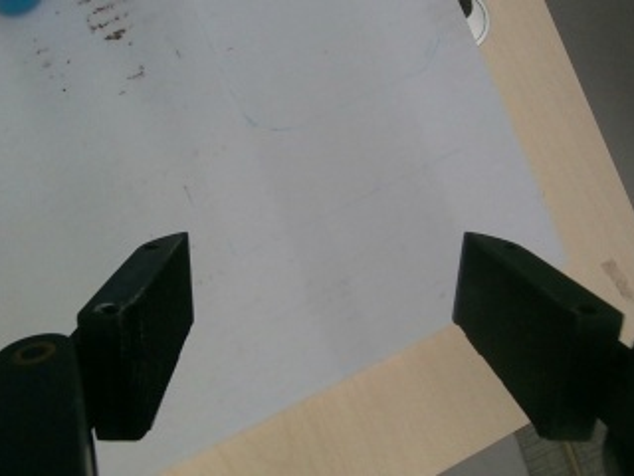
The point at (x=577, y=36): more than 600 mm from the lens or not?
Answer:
Yep.
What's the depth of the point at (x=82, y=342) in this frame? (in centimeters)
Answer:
6.6 cm.
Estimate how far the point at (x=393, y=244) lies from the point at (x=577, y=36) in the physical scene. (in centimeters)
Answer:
136.6 cm.
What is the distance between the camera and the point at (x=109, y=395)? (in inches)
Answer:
2.7 in.
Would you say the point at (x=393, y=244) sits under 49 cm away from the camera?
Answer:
Yep.
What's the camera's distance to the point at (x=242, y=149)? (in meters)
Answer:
0.329 m.
